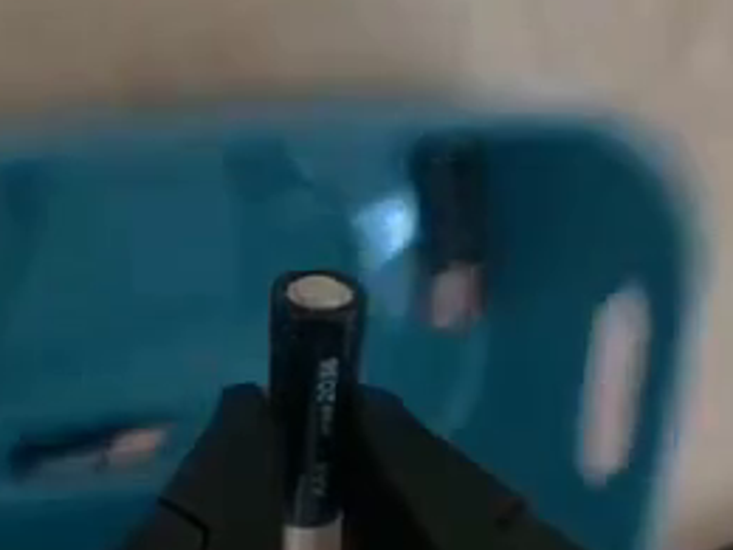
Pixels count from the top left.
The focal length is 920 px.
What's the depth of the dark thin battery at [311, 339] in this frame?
9.1 centimeters.

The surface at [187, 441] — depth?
26.8 centimeters.

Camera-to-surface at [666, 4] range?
24.7 centimeters.

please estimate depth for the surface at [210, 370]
26.1 centimeters.

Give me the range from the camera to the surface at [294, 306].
9.1 centimeters.

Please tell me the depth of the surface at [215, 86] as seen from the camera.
22.9 centimeters.

